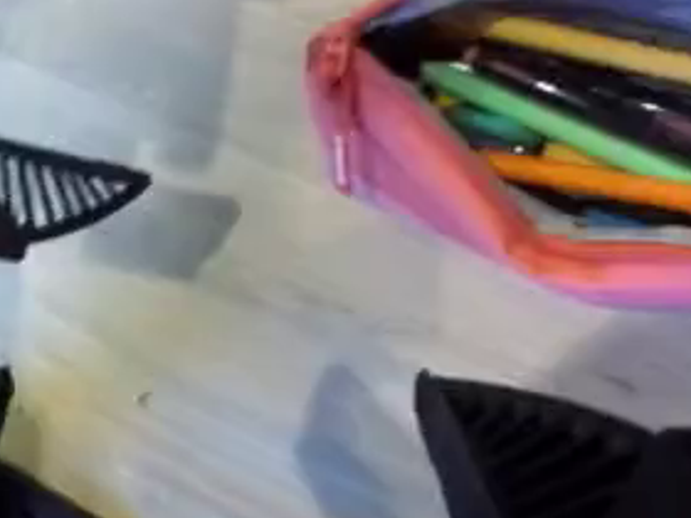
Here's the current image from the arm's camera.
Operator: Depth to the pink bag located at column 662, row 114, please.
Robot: 345 mm.
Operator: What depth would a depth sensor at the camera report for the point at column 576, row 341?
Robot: 389 mm.
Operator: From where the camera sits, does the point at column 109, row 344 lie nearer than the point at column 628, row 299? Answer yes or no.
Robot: No.
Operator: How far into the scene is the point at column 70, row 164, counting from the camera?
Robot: 327 mm.
